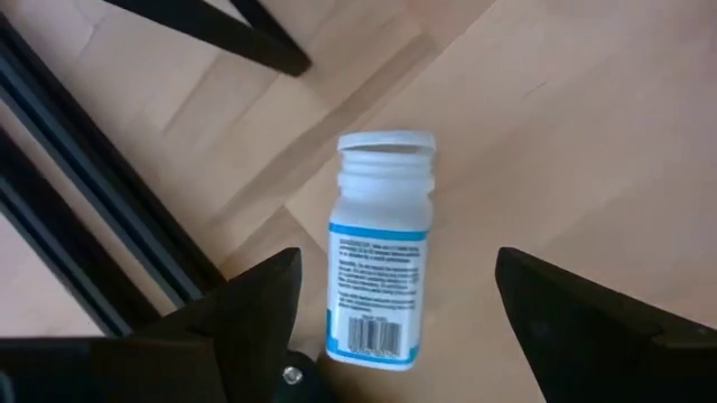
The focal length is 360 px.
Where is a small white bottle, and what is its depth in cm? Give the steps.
Pixel: (382, 214)
Edge pixels: (366, 365), (389, 131)
Apparent span = √((389 - 366)² + (365 - 131)²) = 235 px
Real span ≈ 7.7 cm
Distance = focal length · real span / apparent span = 360 · 7.7 / 235 = 11.8 cm
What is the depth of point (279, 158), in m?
0.168
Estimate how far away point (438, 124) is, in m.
0.155
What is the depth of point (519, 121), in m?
0.150
